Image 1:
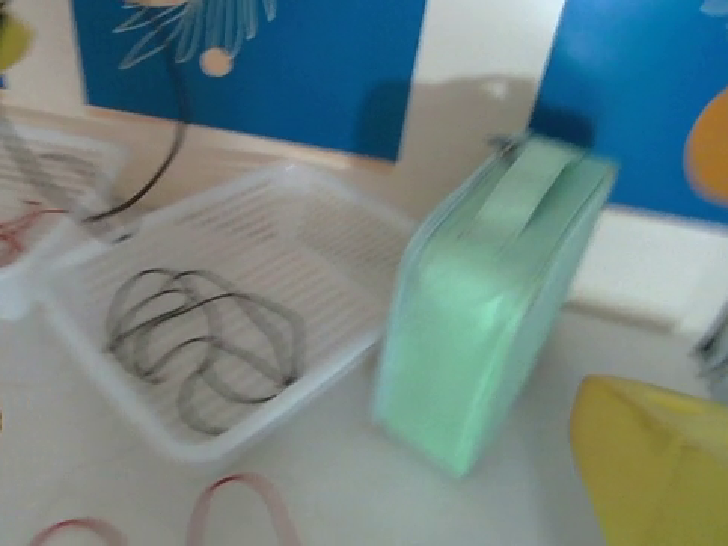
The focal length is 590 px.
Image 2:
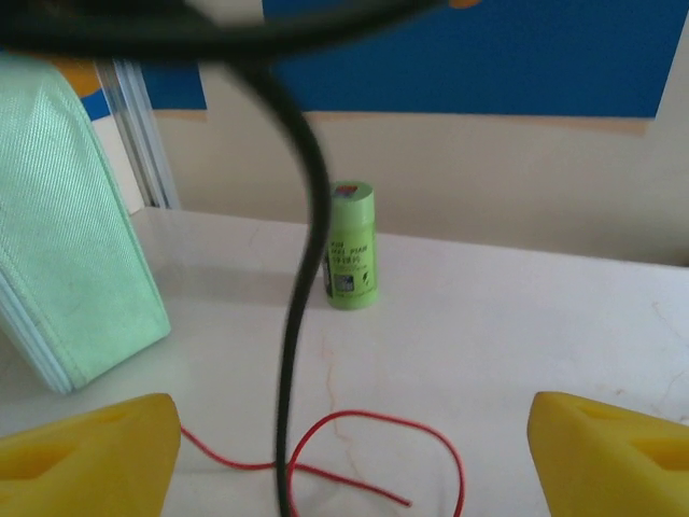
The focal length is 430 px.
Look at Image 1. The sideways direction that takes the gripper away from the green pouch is left.
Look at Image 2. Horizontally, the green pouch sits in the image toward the left.
